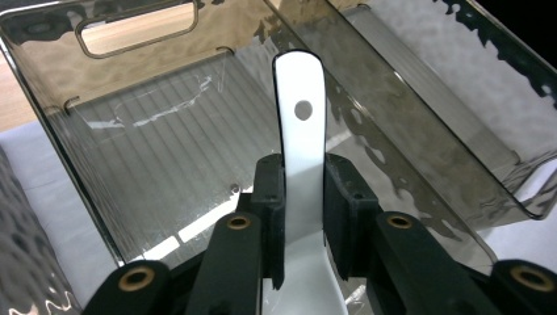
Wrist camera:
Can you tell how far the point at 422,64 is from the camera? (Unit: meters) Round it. The point at 422,64 sits about 0.33 meters away.
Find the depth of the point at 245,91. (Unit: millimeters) Close to 256 millimeters.
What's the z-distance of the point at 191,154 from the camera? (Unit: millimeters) Depth: 218 millimeters.
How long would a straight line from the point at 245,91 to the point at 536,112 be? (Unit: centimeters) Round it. ~27 centimeters
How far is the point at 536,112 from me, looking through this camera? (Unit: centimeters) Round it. Estimated at 27 centimeters.
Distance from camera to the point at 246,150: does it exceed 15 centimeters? yes
